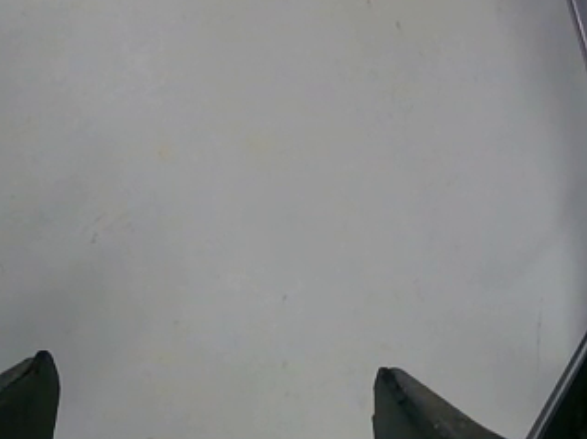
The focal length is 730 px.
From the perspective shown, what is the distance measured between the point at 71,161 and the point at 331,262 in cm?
19.5

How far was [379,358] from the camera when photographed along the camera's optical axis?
1.670 ft

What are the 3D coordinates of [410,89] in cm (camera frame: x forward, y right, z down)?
(55.4, 8.6, -9.5)

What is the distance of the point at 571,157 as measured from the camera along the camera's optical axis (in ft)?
2.42

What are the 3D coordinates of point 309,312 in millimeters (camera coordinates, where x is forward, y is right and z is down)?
(461, 10, 60)

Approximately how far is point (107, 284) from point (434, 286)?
11.27 inches

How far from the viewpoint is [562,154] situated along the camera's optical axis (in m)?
0.72

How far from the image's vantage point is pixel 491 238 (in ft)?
2.05

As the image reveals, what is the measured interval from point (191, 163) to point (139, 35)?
0.07 m

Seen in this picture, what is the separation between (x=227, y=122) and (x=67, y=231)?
12.3 centimetres

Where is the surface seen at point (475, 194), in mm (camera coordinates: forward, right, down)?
(609, 148, -19)

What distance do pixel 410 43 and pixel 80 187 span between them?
0.988ft

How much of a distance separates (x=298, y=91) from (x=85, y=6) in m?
0.15

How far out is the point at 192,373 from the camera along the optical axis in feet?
1.29

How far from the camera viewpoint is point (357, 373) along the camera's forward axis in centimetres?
49.2

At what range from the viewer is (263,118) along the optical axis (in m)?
0.44

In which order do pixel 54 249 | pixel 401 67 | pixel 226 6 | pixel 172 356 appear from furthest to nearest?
1. pixel 401 67
2. pixel 226 6
3. pixel 172 356
4. pixel 54 249

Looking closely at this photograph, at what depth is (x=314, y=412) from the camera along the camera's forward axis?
46.0cm

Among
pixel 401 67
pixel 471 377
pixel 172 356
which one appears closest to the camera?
pixel 172 356

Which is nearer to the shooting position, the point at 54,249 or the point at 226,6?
the point at 54,249

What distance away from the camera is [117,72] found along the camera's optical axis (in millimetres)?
373

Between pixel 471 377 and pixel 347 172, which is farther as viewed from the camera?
pixel 471 377

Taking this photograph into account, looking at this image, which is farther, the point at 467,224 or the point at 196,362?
the point at 467,224
